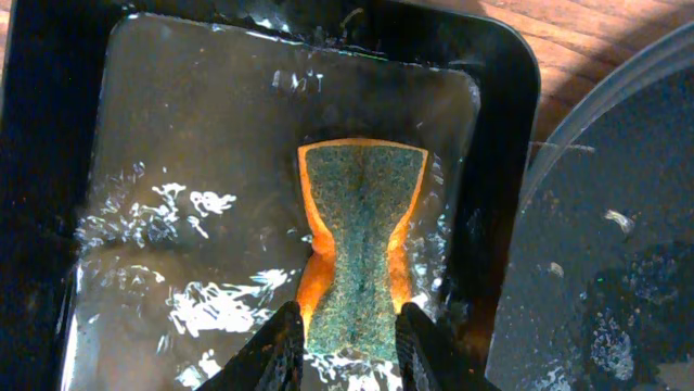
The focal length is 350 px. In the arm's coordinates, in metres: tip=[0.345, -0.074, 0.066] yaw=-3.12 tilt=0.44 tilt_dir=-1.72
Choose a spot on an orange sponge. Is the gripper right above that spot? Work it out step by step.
Orange sponge: at (363, 229)
Spot straight below the gripper: (340, 281)
Error right in the image: about 0.009 m
Error up in the image: about 0.020 m
Image right, in the arm's axes = (cos(yaw), sin(yaw)) = (cos(-3.12), sin(-3.12)) = (-1.000, -0.022)
Image up, in the arm's axes = (-sin(yaw), cos(yaw)) = (0.022, -1.000)
Move = error right * image right + error up * image up = 0.009 * (-1.000, -0.022) + 0.020 * (0.022, -1.000) = (-0.009, -0.020) m
Target = tip + move = (0.345, -0.074) + (-0.009, -0.020) = (0.336, -0.094) m
Length of the move = sqrt((-0.009)^2 + (-0.020)^2) = 0.022 m
Lined up (within 0.02 m)? 0.022 >= 0.02, so no
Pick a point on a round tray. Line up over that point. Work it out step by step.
Round tray: at (613, 244)
Spot straight below the gripper: (340, 281)
Error right in the image: about 0.138 m
Error up in the image: about 0.009 m
Image right, in the arm's axes = (cos(yaw), sin(yaw)) = (cos(-3.12), sin(-3.12)) = (-1.000, -0.022)
Image up, in the arm's axes = (-sin(yaw), cos(yaw)) = (0.022, -1.000)
Move = error right * image right + error up * image up = 0.138 * (-1.000, -0.022) + 0.009 * (0.022, -1.000) = (-0.138, -0.012) m
Target = tip + move = (0.345, -0.074) + (-0.138, -0.012) = (0.207, -0.086) m
Length of the move = sqrt((-0.138)^2 + (-0.012)^2) = 0.139 m
Already lined up (within 0.02 m)? 0.139 >= 0.02, so no
